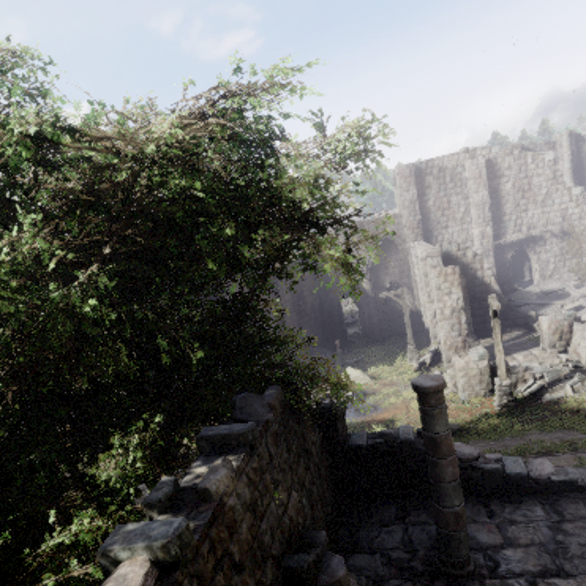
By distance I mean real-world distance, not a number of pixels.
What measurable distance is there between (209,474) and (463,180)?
39.7 meters

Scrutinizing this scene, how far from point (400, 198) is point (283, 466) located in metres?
36.4

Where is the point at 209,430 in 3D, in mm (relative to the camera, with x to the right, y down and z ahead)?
(-1193, 1957, 6893)

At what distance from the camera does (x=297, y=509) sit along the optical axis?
7907mm

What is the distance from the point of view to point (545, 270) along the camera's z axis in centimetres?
4147

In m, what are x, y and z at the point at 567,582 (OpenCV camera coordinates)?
(4.94, 5.27, 9.20)

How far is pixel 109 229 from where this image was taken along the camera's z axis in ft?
19.3

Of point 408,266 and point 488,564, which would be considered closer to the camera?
point 488,564

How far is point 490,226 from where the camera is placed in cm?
4119

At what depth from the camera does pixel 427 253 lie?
105 feet

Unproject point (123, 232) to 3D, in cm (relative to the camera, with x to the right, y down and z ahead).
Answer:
(-217, -74, 638)

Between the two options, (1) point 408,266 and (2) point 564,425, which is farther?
(1) point 408,266

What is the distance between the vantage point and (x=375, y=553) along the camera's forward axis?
10714 mm

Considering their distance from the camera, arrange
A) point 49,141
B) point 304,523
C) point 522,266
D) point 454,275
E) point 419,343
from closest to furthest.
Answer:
point 49,141, point 304,523, point 454,275, point 419,343, point 522,266

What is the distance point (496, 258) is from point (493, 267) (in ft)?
3.45

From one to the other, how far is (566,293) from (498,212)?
8.97 m

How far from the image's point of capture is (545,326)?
88.8 ft

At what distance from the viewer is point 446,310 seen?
90.2ft

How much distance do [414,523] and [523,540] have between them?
2216 millimetres

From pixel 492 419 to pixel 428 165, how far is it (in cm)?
2611

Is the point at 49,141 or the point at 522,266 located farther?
the point at 522,266

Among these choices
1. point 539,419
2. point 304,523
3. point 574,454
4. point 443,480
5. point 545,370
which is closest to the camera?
point 304,523

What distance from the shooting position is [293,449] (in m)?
8.52
